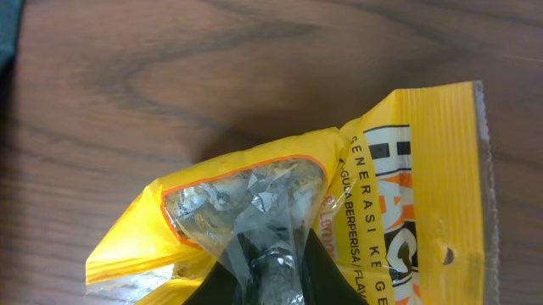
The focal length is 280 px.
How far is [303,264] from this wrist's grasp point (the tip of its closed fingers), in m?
0.03

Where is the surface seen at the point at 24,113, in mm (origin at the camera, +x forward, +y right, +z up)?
(135, -122, 19)

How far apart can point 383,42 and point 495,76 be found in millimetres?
55

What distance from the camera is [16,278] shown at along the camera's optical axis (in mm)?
135

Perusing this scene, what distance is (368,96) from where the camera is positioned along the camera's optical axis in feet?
0.43

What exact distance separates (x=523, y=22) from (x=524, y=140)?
0.182ft

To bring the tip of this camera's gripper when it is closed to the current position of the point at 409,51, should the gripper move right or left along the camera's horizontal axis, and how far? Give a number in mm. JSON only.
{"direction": "right", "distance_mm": 67}

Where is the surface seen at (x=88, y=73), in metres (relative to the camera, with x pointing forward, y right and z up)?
(0.135, -0.089, 0.039)

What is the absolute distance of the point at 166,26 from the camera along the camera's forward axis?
13.4 centimetres

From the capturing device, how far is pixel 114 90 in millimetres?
134

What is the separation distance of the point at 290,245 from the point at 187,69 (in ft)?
0.32

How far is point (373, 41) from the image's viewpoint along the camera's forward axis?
0.429ft

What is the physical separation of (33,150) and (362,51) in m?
0.17

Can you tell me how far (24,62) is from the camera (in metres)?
0.14

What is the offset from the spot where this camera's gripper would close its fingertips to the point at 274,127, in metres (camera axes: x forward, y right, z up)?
(0.037, 0.003, 0.046)

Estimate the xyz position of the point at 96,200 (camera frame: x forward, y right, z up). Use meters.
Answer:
(0.134, -0.085, -0.024)

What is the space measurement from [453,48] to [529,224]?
0.294ft

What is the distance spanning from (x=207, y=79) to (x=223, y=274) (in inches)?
3.72

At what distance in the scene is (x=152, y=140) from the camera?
0.437 ft

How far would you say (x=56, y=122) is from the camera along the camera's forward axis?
13.5 centimetres

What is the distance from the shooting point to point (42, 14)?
13.6 centimetres

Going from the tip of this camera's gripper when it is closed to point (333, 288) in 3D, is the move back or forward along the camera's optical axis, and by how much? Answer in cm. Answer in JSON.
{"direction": "back", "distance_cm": 3.3}
